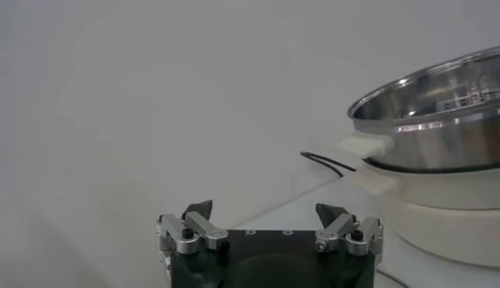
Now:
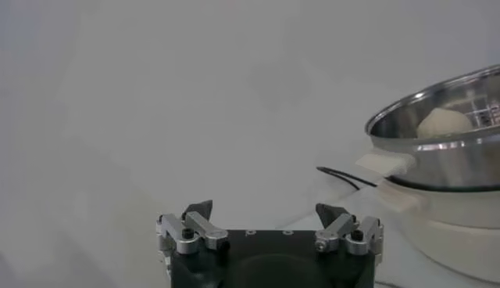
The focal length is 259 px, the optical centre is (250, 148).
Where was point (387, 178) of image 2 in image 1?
[366, 161]
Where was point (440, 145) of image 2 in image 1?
[419, 126]
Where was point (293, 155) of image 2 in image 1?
[277, 140]
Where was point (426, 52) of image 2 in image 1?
[413, 40]
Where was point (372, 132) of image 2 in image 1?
[354, 116]
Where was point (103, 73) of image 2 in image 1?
[78, 47]
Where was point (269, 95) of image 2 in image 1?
[254, 78]
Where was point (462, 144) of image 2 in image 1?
[440, 124]
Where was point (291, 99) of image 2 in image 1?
[276, 83]
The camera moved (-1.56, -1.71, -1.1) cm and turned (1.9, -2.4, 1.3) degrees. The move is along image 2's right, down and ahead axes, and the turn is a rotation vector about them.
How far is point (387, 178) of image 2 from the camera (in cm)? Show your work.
Match in image 1: (366, 161)
Lens distortion: small
Without the rotation = (366, 161) rotated by (-1.9, 2.4, -1.3) degrees = (380, 167)
Parallax in y = 167 - 178 = -11 px
Pixels from centre = 167 - 148 = 19 px
Depth = (focal length * move down - pixels from centre * move ahead) / parallax = (259 * (-1.71) - 19 * (-1.1)) / (-11) = (-442.89 - (-20.9)) / (-11) = -421.99 / (-11) = 38.4 cm
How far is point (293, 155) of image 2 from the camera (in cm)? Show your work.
Match in image 1: (277, 140)
Lens distortion: small
Without the rotation = (277, 140) rotated by (-1.9, 2.4, -1.3) degrees = (288, 148)
Parallax in y = 148 - 155 = -7 px, too small to triangulate
Depth ≈ 64.9 cm
